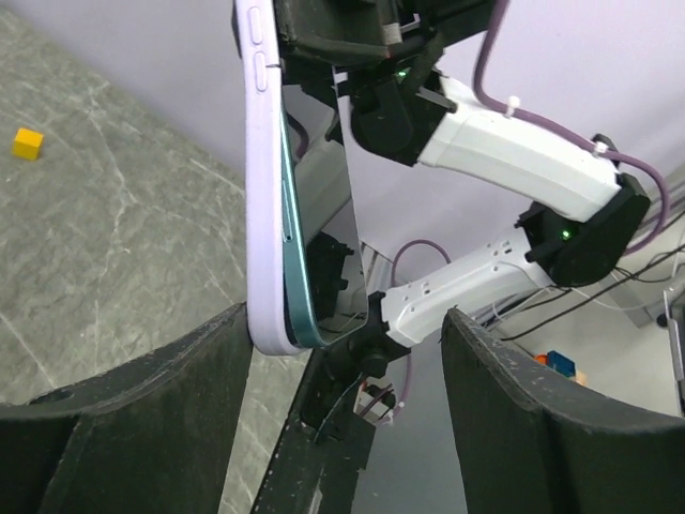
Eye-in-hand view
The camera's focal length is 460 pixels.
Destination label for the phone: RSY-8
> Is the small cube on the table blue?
No, it's yellow-orange.
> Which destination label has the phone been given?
The phone's destination label is RSY-8.
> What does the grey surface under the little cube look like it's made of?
It looks like grey marble or a marble-patterned material with pale veins.
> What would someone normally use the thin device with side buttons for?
Making calls and using apps.
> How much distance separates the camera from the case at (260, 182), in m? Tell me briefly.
That's 0.141 meters.
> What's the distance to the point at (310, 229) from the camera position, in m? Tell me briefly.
0.161 meters, roughly.
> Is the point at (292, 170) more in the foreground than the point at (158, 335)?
Yep
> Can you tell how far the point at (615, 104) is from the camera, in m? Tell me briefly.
The camera is 0.662 meters from the point at (615, 104).
